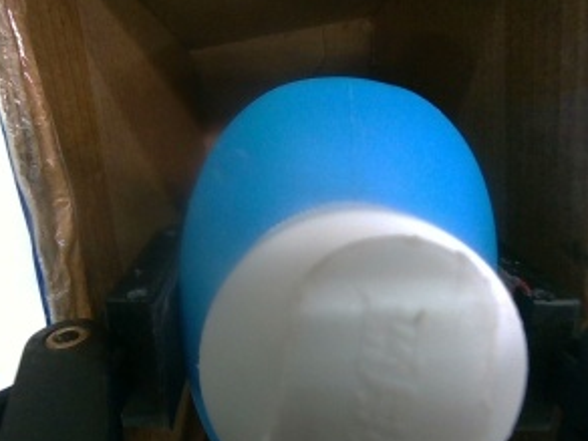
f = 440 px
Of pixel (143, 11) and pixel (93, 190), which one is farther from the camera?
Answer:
Pixel (143, 11)
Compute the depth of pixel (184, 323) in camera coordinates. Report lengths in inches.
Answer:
3.0 inches
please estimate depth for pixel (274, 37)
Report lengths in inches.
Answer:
8.8 inches
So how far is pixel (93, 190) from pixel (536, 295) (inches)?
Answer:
3.2 inches
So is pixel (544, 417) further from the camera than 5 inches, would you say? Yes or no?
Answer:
No
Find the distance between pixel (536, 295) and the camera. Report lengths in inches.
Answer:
2.8 inches
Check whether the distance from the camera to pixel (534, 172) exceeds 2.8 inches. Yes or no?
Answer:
Yes
